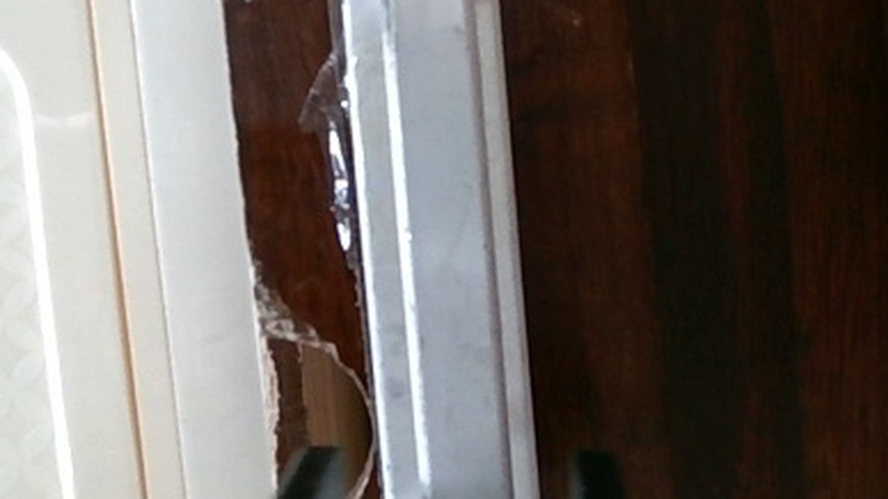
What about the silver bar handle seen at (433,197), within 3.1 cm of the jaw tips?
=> No.
